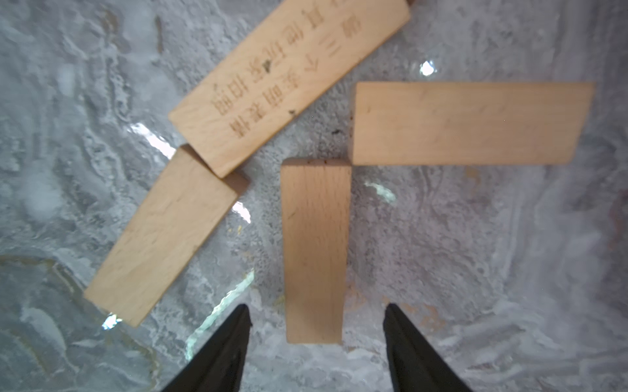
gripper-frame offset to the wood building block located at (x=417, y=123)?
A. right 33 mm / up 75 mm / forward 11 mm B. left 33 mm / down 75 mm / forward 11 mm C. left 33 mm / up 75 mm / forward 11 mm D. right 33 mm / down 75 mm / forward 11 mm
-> A.
